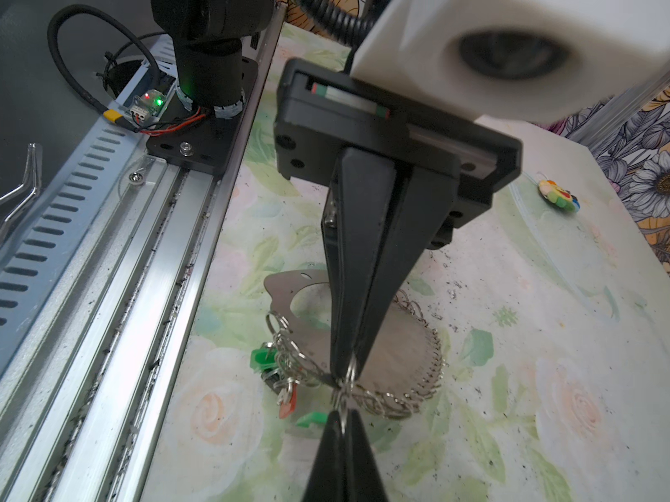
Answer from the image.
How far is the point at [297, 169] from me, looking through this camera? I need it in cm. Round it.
Around 13 cm

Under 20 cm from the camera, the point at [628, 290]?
No

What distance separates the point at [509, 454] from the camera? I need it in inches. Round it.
Around 9 in

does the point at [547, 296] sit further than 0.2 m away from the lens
Yes

